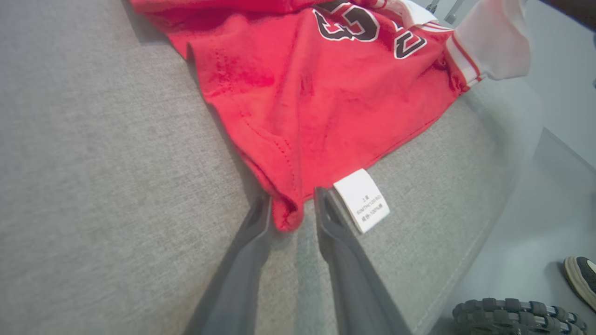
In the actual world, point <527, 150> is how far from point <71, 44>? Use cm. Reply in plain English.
The real-world distance between point <527, 150> and point <71, 44> is approximately 43.9 cm.

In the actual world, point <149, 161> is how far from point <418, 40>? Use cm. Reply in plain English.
The real-world distance between point <149, 161> and point <418, 40> is approximately 26.1 cm.

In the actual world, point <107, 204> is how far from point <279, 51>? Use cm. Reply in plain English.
The real-world distance between point <107, 204> and point <279, 51> is approximately 14.7 cm.

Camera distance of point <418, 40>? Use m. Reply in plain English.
The distance between the lens and point <418, 40> is 0.225 m.

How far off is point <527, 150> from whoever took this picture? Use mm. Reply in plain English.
The estimated depth of point <527, 150> from the camera is 267 mm.

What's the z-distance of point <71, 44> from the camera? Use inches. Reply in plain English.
The range from the camera to point <71, 44> is 4.9 in.

